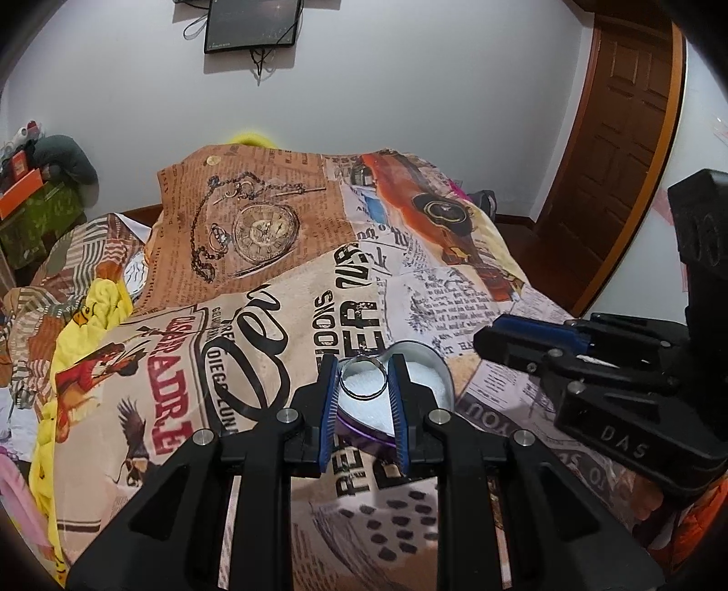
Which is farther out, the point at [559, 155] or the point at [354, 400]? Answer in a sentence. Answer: Comparing the point at [559, 155] with the point at [354, 400], the object at greater depth is the point at [559, 155].
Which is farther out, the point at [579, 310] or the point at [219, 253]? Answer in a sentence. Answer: Comparing the point at [579, 310] with the point at [219, 253], the object at greater depth is the point at [579, 310].
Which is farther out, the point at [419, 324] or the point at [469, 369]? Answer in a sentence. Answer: Comparing the point at [419, 324] with the point at [469, 369], the object at greater depth is the point at [419, 324].
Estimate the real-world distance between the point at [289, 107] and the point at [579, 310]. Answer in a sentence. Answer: A straight line from the point at [289, 107] to the point at [579, 310] would be 168.4 centimetres long.
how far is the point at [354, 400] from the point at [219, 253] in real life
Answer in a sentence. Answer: The segment joining the point at [219, 253] and the point at [354, 400] has a length of 37.7 centimetres.
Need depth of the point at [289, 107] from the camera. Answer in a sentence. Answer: Seen from the camera, the point at [289, 107] lies at a depth of 106.2 centimetres.
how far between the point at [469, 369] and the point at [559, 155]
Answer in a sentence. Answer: The distance from the point at [469, 369] to the point at [559, 155] is 217.3 centimetres.
